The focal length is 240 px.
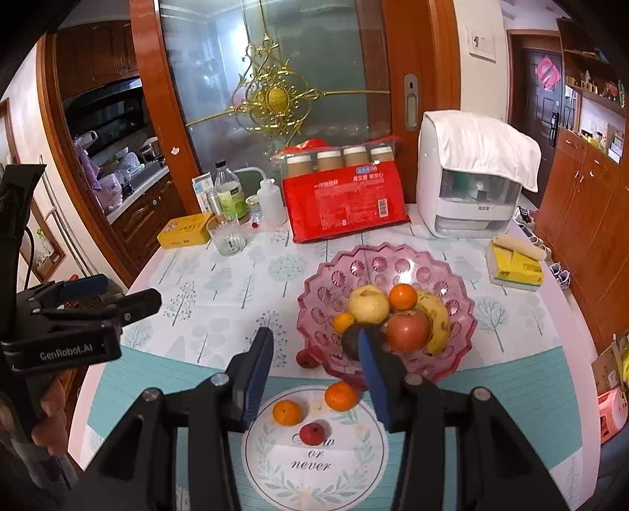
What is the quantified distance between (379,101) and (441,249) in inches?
16.47

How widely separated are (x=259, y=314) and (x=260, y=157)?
47.9cm

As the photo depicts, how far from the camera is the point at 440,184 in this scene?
16.97 inches

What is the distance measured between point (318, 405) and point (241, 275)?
33.3cm

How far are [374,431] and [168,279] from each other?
0.585m

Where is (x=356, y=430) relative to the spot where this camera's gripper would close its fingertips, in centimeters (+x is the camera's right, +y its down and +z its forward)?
(5.6, 18.6, 14.8)

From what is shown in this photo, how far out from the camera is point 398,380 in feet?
0.239

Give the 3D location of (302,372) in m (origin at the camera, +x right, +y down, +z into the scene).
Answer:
(-0.020, 0.160, 0.353)

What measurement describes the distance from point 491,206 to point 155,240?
5.988 feet

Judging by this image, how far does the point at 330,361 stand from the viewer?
0.297 metres

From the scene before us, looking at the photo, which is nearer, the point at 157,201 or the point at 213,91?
the point at 213,91

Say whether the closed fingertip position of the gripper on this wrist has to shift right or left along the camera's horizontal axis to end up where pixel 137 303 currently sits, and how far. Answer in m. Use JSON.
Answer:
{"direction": "left", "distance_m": 0.118}

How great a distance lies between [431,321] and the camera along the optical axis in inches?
12.98

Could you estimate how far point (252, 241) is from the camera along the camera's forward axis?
2.012 feet

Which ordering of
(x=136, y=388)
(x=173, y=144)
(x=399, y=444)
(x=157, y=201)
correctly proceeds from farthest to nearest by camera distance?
(x=157, y=201), (x=173, y=144), (x=136, y=388), (x=399, y=444)

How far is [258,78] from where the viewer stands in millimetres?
478

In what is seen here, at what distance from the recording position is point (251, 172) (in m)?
0.628

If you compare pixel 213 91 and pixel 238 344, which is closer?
pixel 238 344

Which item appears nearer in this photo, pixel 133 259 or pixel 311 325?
pixel 311 325

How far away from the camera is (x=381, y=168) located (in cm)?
50.5

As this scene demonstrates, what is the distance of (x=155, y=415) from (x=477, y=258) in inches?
23.72

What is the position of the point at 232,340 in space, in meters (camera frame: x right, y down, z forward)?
(-0.152, 0.129, 0.407)

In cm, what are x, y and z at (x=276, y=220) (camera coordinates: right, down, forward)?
(-10.5, -13.5, 64.1)

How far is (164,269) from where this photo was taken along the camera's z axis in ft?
1.918

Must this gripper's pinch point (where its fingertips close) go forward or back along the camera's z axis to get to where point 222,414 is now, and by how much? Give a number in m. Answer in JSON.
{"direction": "back", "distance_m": 0.066}

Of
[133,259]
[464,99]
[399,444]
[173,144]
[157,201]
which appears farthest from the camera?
[157,201]

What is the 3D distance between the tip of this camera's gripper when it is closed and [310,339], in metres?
0.199
